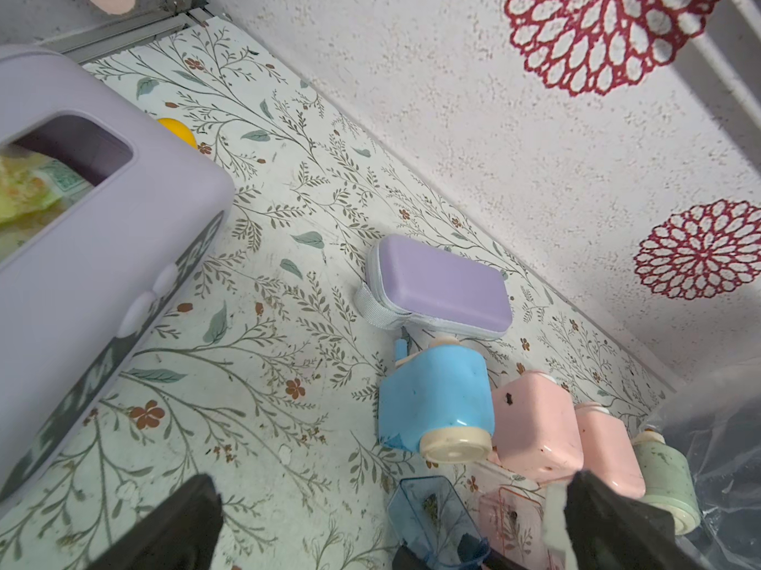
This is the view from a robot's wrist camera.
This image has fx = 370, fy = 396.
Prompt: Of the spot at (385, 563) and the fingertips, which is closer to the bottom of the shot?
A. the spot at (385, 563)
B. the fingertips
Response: A. the spot at (385, 563)

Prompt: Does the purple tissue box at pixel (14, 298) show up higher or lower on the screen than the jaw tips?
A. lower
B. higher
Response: B. higher

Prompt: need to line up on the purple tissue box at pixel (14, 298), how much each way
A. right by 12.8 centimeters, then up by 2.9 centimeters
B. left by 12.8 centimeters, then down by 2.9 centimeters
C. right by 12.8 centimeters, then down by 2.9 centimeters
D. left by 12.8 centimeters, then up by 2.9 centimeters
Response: D. left by 12.8 centimeters, then up by 2.9 centimeters

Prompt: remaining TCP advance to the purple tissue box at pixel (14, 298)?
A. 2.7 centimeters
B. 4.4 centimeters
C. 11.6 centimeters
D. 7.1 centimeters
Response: B. 4.4 centimeters

